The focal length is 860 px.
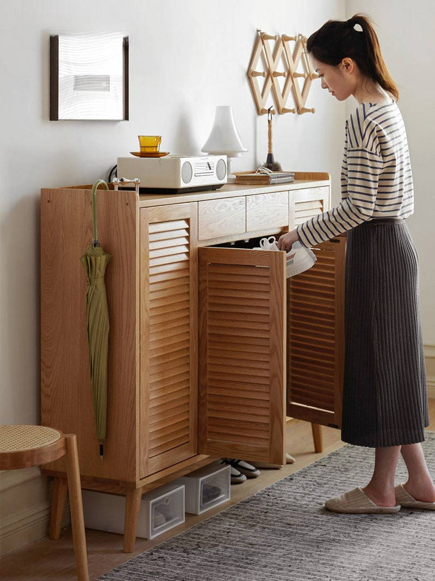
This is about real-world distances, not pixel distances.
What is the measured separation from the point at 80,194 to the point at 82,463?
2.51 ft

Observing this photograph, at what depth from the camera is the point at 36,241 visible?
8.14ft

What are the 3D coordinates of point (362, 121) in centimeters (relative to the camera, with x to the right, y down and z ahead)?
(42, -49, 248)

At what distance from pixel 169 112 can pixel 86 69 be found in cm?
49

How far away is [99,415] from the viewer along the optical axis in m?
2.37

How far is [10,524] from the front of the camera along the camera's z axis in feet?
8.09

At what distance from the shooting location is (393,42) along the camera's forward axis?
170 inches

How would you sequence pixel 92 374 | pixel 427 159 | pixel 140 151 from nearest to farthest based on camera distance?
pixel 92 374 → pixel 140 151 → pixel 427 159

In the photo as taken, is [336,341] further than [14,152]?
Yes

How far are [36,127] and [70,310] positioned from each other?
532 millimetres

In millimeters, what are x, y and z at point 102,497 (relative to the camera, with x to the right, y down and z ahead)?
(-345, 622, 2596)

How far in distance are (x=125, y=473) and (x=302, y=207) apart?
1.28m

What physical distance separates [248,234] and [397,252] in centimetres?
51

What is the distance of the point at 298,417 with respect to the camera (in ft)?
10.5

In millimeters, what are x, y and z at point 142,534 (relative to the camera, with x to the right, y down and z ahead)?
(-220, 720, 2549)

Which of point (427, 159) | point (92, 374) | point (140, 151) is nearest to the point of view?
point (92, 374)

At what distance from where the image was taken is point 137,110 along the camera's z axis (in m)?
2.90

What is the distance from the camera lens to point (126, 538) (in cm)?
244

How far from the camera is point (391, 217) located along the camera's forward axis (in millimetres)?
2572

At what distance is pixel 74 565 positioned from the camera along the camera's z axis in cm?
238

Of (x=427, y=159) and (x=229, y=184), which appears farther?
(x=427, y=159)

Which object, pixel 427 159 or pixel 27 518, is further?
pixel 427 159

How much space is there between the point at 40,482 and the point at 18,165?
0.94m
